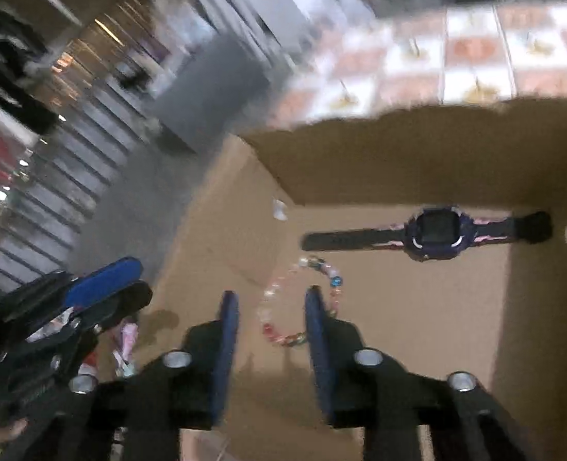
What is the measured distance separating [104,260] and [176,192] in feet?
2.02

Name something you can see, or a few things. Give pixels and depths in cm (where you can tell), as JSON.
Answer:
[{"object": "bracelet", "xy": [334, 281]}, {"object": "watch", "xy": [436, 232], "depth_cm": 23.8}, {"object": "box", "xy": [427, 113], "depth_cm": 18.5}]

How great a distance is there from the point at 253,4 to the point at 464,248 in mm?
1786

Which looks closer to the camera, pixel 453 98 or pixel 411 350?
pixel 411 350

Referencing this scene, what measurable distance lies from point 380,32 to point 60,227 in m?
2.40

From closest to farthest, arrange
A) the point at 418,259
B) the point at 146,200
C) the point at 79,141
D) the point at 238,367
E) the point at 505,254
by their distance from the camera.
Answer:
the point at 505,254 < the point at 418,259 < the point at 238,367 < the point at 146,200 < the point at 79,141

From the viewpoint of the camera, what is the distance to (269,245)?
0.31 m

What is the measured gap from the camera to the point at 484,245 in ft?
0.71

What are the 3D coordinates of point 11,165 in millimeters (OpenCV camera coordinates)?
(-1903, -447, 1579)

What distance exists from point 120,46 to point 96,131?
0.73 meters

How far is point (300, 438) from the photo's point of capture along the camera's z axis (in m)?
0.21

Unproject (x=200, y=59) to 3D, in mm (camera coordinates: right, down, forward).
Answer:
(-381, -801, 1293)

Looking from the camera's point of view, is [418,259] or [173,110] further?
[173,110]

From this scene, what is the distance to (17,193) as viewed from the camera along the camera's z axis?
1.67m

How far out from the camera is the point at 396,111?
19.4cm

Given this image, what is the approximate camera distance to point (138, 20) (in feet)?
6.48

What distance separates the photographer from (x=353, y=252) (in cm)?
28.0

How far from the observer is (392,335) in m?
0.22
